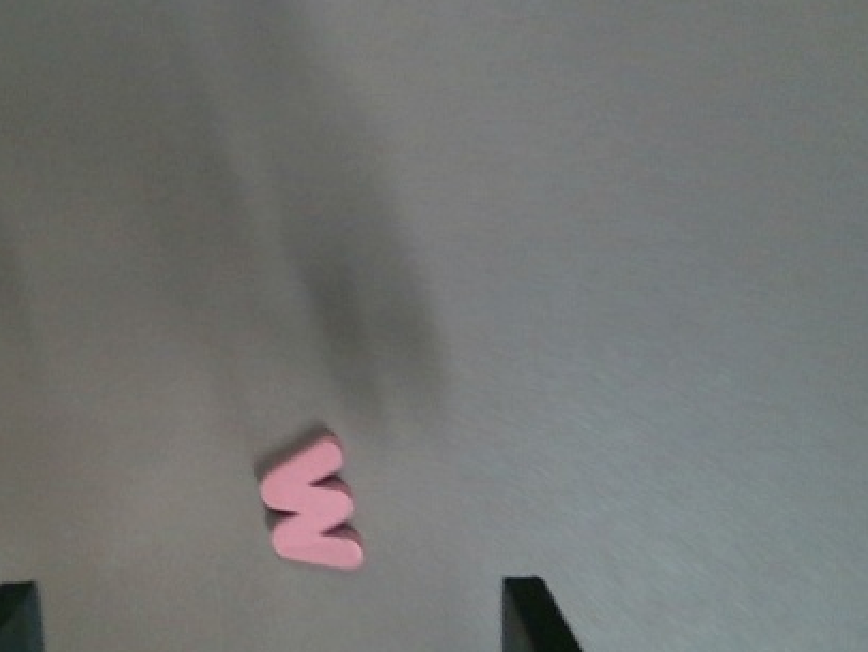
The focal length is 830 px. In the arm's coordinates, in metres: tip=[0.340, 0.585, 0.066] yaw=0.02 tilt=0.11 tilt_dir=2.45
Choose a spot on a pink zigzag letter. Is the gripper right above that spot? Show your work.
Pink zigzag letter: pixel (315, 535)
Where the gripper would land: (304, 500)
Offset right in the picture ≈ 0.002 m
Offset up in the picture ≈ -0.010 m
Picture right, in the arm's axes = (cos(yaw), sin(yaw)) = (cos(0.02), sin(0.02)) = (1.000, 0.020)
Picture up, in the arm's axes = (-sin(yaw), cos(yaw)) = (-0.020, 1.000)
Move = offset right × picture right + offset up × picture up = 0.002 × (1.000, 0.020) + (-0.010) × (-0.020, 1.000) = (0.002, -0.010) m
New position = tip + move = (0.340, 0.585) + (0.002, -0.010) = (0.342, 0.575) m
Length of the move = √(0.002² + (-0.010)²) = 0.010 m
Lined up (within 0.02 m)? 0.010 < 0.02, so yes
